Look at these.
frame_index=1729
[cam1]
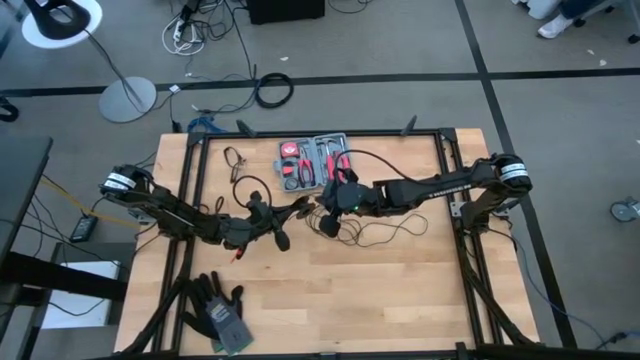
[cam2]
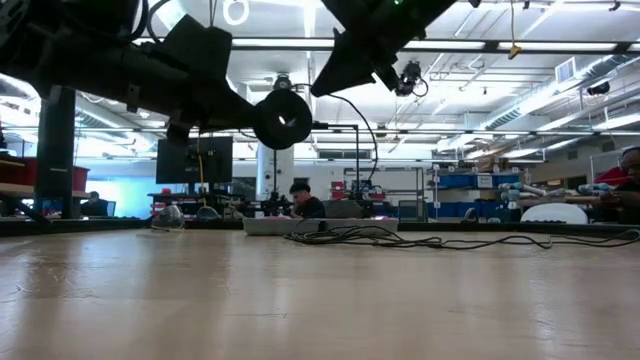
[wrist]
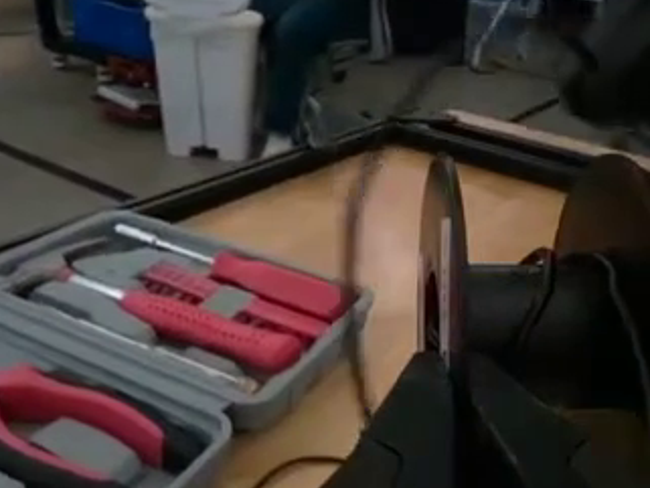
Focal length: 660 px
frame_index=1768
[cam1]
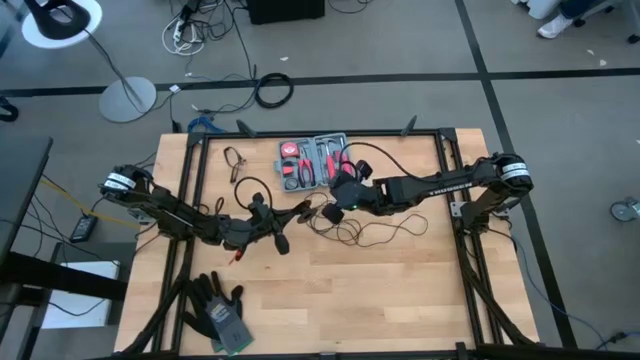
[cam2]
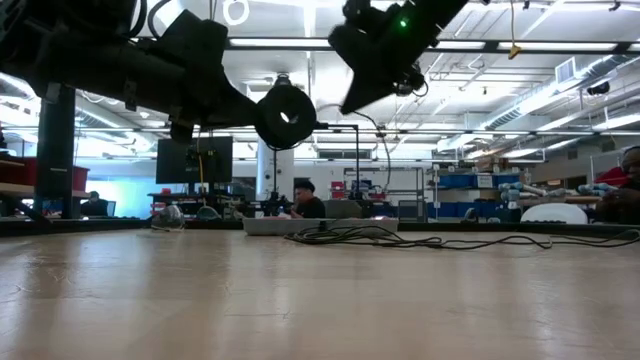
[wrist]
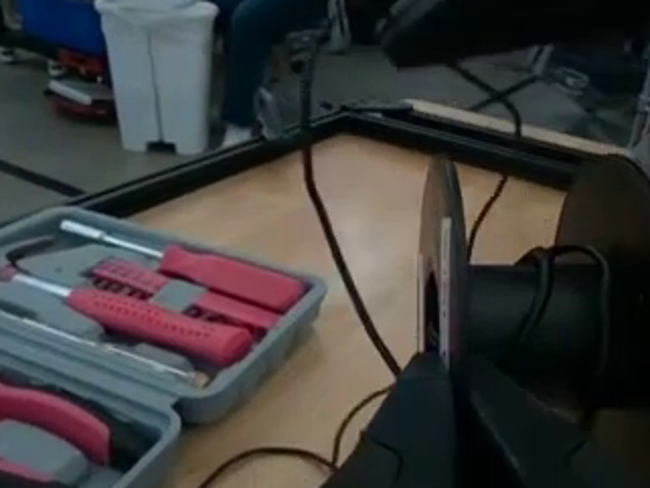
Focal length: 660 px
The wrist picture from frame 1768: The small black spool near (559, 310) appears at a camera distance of 0.4 feet.
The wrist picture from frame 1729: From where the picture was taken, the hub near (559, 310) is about 0.4 feet away.
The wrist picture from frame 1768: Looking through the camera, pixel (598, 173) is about 0.5 feet away.
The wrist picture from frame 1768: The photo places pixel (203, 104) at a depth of 9.0 feet.
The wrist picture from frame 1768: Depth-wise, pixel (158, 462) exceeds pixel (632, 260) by 0.4 feet.
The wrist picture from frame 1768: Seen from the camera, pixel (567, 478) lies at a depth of 0.2 feet.
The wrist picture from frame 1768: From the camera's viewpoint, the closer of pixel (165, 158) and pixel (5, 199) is pixel (5, 199).
